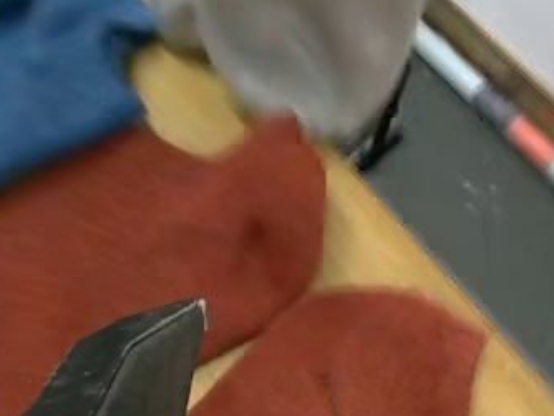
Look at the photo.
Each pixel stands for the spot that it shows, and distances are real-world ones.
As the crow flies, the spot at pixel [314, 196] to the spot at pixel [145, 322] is 12 centimetres.
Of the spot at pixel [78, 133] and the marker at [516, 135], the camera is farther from the marker at [516, 135].
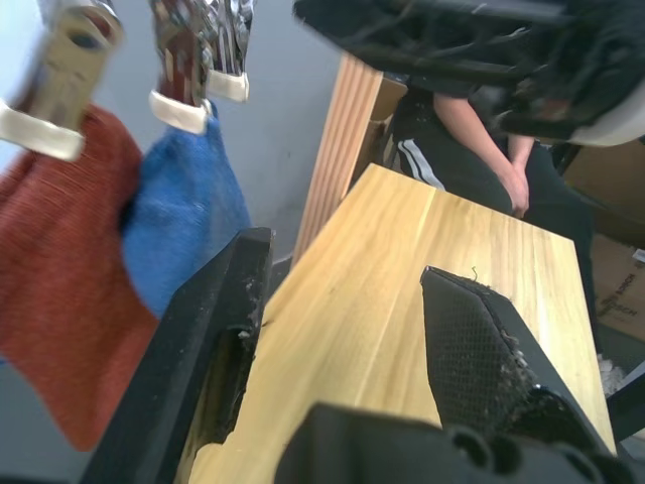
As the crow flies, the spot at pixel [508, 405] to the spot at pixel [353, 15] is 9 centimetres.
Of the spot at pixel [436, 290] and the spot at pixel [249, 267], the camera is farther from the spot at pixel [436, 290].
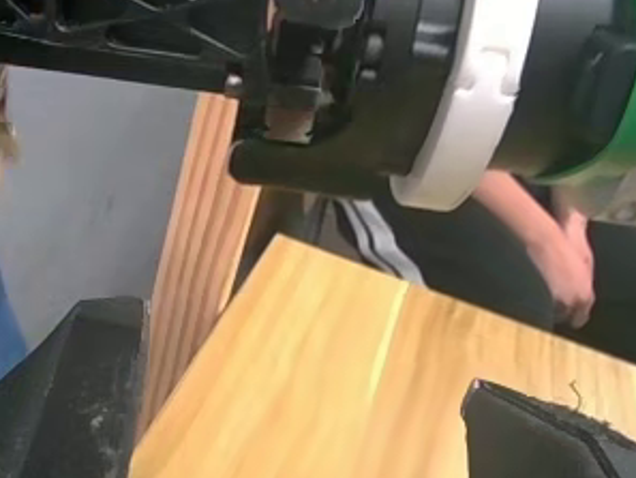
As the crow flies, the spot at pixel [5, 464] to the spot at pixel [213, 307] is 40 centimetres.
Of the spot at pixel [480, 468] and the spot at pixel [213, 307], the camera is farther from the spot at pixel [213, 307].
